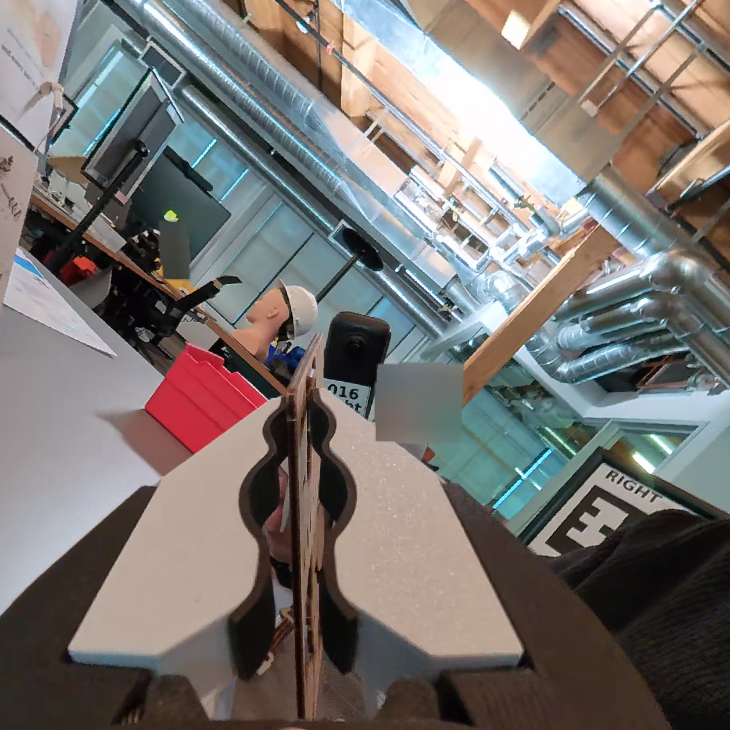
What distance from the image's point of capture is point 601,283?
3133 millimetres

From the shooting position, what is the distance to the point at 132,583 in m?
0.064

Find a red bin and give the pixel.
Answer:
(200,401)

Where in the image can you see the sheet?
(309, 522)

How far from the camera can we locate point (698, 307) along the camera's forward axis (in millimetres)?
2634

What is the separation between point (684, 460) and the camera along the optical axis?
3093 millimetres

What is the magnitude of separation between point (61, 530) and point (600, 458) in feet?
3.216

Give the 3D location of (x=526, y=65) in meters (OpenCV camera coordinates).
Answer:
(0.762, -1.448, 2.807)

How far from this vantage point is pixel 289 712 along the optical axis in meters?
0.270

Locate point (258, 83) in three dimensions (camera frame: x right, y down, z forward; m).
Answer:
(-1.171, -2.777, 5.225)

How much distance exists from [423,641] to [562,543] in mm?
983

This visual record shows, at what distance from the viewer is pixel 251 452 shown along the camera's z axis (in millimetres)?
100

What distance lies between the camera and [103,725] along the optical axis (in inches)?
1.79

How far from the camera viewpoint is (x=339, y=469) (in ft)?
0.321
